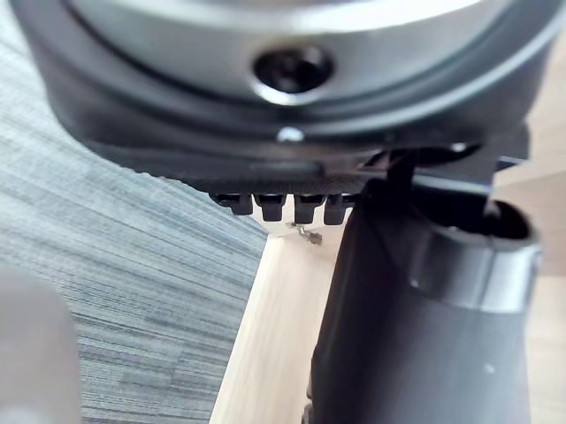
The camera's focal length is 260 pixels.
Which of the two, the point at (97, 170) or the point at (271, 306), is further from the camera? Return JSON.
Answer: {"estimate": "point at (271, 306)"}
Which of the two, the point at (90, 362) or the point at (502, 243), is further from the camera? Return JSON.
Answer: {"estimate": "point at (90, 362)"}
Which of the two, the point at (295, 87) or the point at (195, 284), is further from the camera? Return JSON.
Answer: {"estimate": "point at (195, 284)"}
